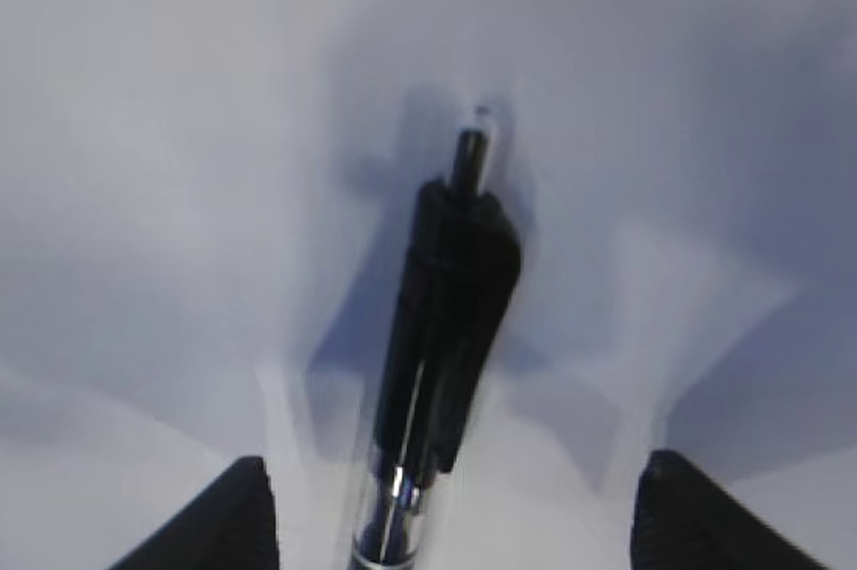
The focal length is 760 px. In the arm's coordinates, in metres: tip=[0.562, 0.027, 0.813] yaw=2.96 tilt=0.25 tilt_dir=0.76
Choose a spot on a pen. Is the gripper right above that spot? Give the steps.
Pen: pixel (430, 394)
Spot straight below the gripper: (450, 465)
Offset right in the image ≈ -0.004 m
Offset up in the image ≈ 0.016 m
Image right, in the arm's axes = (cos(yaw), sin(yaw)) = (cos(2.96), sin(2.96)) = (-0.984, 0.181)
Image up, in the arm's axes = (-sin(yaw), cos(yaw)) = (-0.181, -0.984)
Move = offset right × image right + offset up × image up = -0.004 × (-0.984, 0.181) + 0.016 × (-0.181, -0.984) = (0.001, -0.016) m
Goal = tip + move = (0.562, 0.027) + (0.001, -0.016) = (0.563, 0.011) m
Distance to move = √(0.001² + (-0.016)²) = 0.016 m
Lined up (within 0.02 m)? 0.016 < 0.02, so yes
